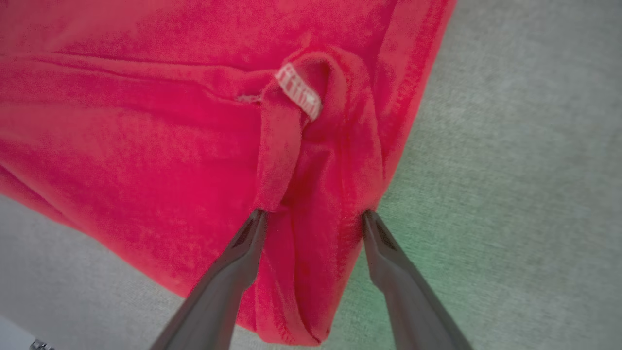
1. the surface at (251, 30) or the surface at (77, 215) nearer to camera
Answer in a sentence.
I'd say the surface at (251, 30).
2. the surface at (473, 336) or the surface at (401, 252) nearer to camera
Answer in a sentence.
I'd say the surface at (401, 252).
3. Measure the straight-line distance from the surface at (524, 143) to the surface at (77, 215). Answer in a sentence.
They're about 21.8 centimetres apart.
